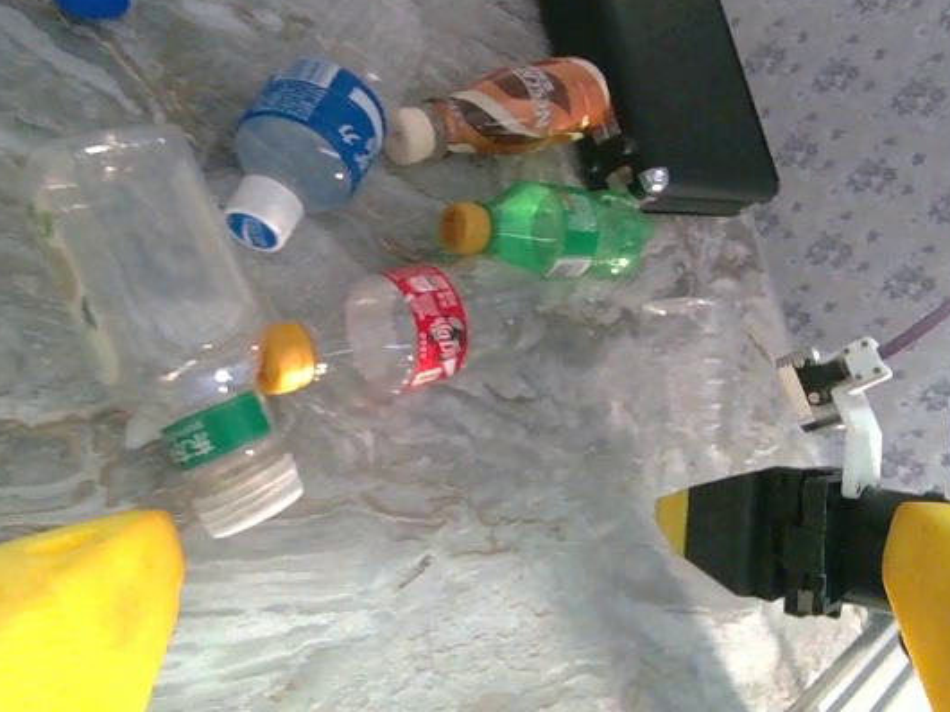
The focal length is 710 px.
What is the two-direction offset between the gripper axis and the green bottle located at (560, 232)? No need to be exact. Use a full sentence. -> The in-plane displacement from the gripper axis to the green bottle located at (560, 232) amounts to 2 centimetres to the right and 8 centimetres down.
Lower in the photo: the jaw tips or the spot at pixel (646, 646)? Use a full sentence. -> The spot at pixel (646, 646) is lower in the photo.
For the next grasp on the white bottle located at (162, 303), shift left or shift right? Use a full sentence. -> To center on the white bottle located at (162, 303), the arm must translate left.
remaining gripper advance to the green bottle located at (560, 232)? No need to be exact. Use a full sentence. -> The forward distance from the fingertips along the tool axis to the green bottle located at (560, 232) is 33 centimetres.
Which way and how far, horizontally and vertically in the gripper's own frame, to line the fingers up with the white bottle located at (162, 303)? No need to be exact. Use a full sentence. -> Aligning the claw with the white bottle located at (162, 303) in the tool frame takes 14 centimetres to the left and 5 centimetres down.
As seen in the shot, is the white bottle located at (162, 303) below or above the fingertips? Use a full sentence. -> In the shot, the white bottle located at (162, 303) is above the fingertips.
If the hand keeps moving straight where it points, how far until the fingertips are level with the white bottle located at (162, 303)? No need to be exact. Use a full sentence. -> The gripper's remaining advance to be level with the white bottle located at (162, 303) is 17 centimetres.
